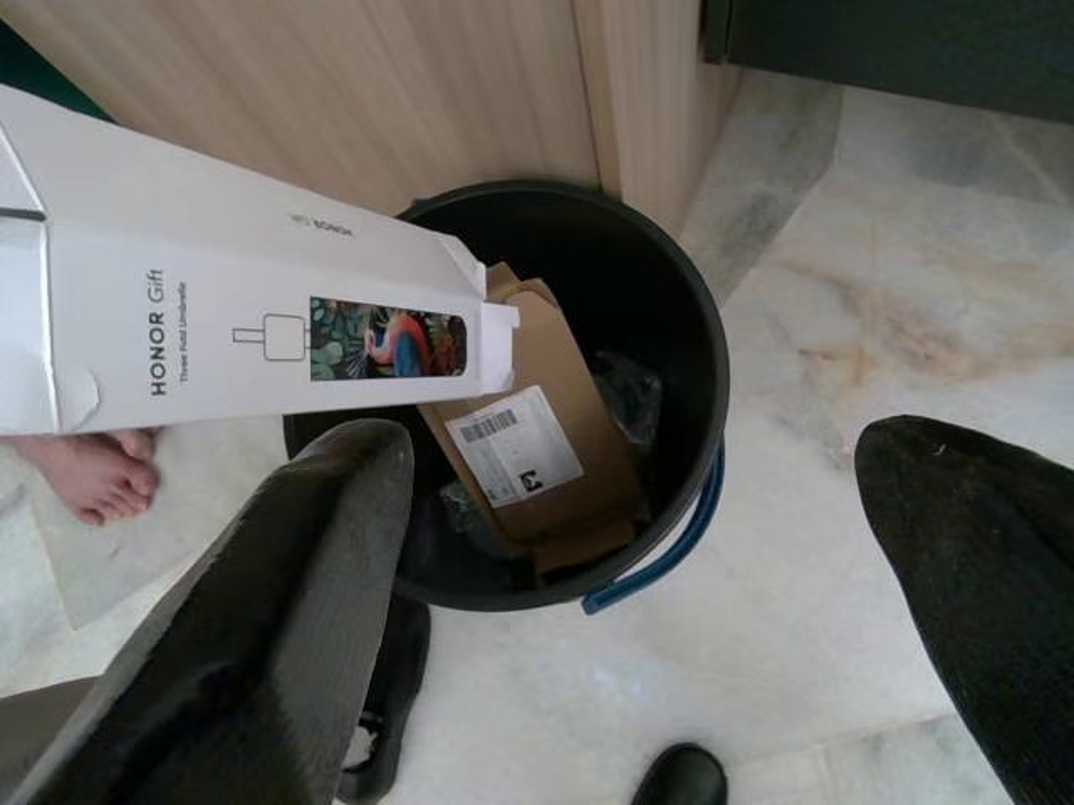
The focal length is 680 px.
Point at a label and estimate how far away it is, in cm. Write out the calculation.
Location: (512, 443)
Edges: (471, 469), (560, 425)
Span in the image = √((560 - 471)² + (469 - 425)²) = 99 px
Physical span ≈ 8.7 cm
Distance from the camera = focal length · physical span / span in the image = 680 · 8.7 / 99 = 59.8 cm
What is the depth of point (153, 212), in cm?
21.6
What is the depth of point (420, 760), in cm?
63.7
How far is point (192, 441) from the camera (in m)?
0.780
